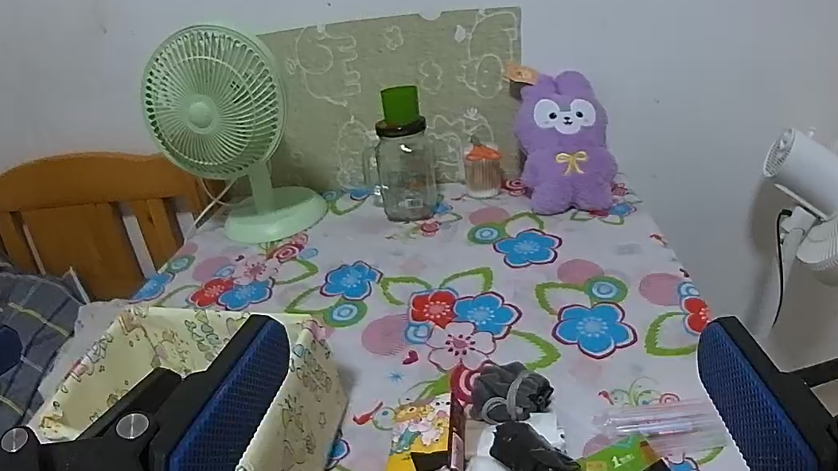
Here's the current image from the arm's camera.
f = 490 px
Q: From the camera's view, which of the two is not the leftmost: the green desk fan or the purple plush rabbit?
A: the purple plush rabbit
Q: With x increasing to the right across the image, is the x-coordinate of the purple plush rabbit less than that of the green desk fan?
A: no
